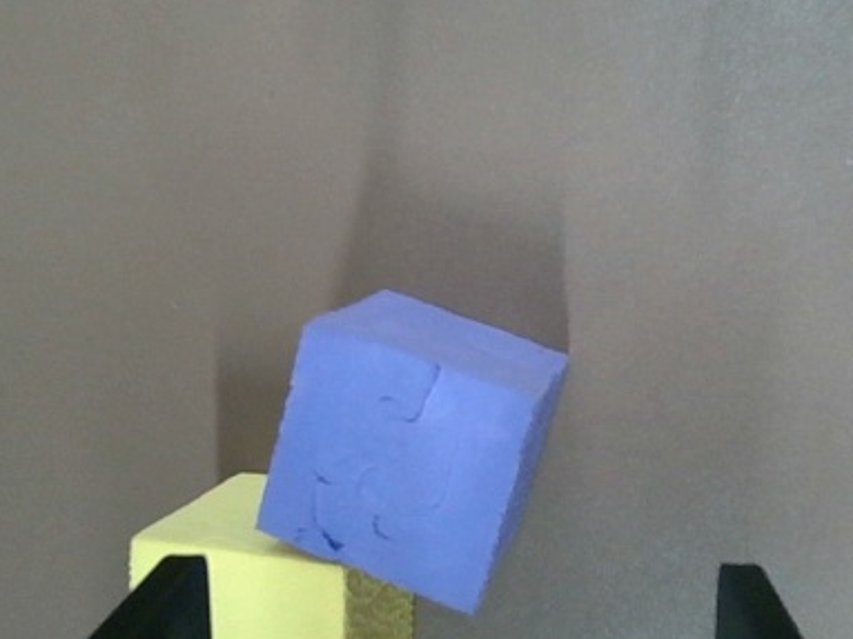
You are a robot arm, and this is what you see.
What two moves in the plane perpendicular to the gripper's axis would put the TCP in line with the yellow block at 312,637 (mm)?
left 44 mm, down 37 mm
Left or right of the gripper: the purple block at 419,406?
left
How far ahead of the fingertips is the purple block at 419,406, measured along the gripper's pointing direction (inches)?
2.1 in
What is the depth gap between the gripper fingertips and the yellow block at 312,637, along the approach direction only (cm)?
5.9 cm
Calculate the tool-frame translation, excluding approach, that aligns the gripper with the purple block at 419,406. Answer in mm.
left 14 mm, up 27 mm
